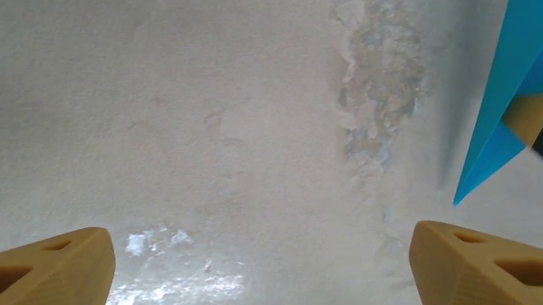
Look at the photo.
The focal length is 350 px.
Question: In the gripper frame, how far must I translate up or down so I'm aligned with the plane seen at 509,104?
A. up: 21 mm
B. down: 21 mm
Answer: B

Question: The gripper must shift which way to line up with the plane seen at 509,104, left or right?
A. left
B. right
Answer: B

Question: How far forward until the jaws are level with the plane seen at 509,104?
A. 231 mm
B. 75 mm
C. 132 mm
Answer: C

